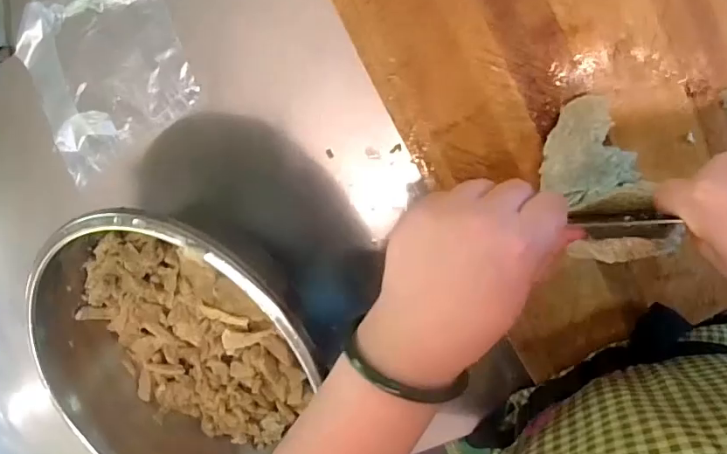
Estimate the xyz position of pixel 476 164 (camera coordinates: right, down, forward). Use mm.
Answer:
(77, -43, 358)

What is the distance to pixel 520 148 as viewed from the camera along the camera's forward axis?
1.146ft

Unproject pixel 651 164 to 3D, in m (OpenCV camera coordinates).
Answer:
(0.201, -0.045, 0.336)

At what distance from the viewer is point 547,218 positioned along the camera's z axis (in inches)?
9.84

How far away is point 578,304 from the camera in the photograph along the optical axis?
38.2cm

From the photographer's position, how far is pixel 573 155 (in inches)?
13.14

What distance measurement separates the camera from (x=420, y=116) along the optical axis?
0.354 metres

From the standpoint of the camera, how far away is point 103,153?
43.7cm

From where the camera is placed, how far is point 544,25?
1.046ft

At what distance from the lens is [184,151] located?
48.3 centimetres

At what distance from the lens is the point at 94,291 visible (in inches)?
16.51
